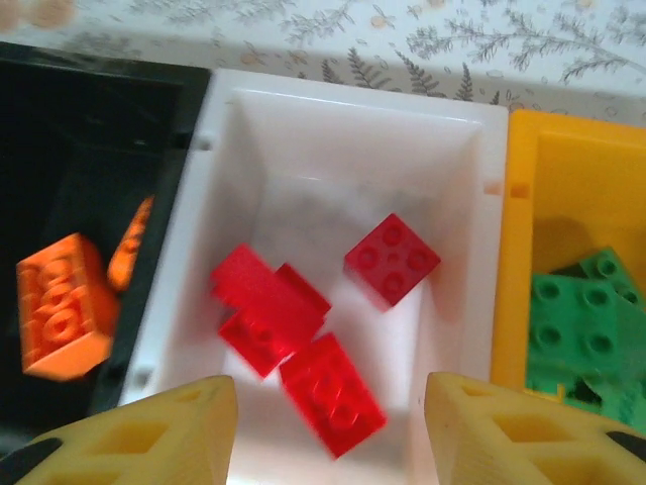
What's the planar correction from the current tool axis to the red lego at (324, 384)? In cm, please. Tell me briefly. Move 0.1 centimeters left and 6.4 centimeters down.
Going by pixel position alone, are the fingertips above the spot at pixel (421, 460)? Yes.
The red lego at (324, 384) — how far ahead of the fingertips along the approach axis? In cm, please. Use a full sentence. Along where the gripper points, the separation between its tips and the red lego at (324, 384) is 6.6 centimeters.
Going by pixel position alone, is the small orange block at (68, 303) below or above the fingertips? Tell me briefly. The small orange block at (68, 303) appears above the fingertips in the photo.
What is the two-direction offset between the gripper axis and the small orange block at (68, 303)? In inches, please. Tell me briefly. You'd move 5.0 inches left and 1.4 inches down.
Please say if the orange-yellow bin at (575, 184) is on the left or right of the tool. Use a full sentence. To line up with the orange-yellow bin at (575, 184), the gripper must shift right.
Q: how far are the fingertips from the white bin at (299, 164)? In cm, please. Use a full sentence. From the fingertips, the distance to the white bin at (299, 164) comes to 14.3 centimeters.
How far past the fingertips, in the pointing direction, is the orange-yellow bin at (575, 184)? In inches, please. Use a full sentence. Looking down the gripper's axis, the fingertips are behind the orange-yellow bin at (575, 184) by 4.0 inches.
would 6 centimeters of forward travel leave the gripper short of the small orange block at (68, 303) yes
